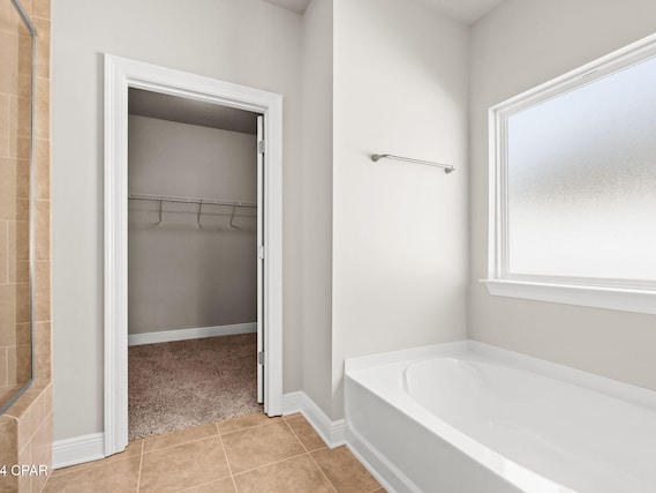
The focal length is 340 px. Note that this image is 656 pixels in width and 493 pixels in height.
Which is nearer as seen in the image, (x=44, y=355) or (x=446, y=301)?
(x=44, y=355)

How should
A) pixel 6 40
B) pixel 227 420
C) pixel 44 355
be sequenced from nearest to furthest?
1. pixel 6 40
2. pixel 44 355
3. pixel 227 420

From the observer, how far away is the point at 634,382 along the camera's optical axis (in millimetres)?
1495

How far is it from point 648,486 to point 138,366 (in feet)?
10.9

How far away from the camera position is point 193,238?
395 cm

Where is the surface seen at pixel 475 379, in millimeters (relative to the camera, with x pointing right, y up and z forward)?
(846, -760, 1951)

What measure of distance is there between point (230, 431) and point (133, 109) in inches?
126

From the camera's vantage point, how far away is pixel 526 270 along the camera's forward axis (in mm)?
2058

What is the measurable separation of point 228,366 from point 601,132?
3.03m

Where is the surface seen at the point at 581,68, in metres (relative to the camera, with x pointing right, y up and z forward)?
(1.28, 0.89, 1.71)

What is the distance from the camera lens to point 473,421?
1.81 meters

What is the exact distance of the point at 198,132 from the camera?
13.0 feet

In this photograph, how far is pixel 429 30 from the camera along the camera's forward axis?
2.16 m

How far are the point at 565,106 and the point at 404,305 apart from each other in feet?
4.63

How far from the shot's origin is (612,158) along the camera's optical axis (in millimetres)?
1650

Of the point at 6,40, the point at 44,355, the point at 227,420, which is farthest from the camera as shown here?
the point at 227,420

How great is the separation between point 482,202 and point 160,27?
2.15 meters

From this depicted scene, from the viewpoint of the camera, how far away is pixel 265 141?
217 cm

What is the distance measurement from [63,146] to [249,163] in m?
2.63

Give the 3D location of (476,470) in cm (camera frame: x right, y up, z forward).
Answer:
(47, -71, 108)

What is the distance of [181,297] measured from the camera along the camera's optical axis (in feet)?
12.7

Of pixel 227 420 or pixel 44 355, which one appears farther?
pixel 227 420

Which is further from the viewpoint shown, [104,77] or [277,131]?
[277,131]
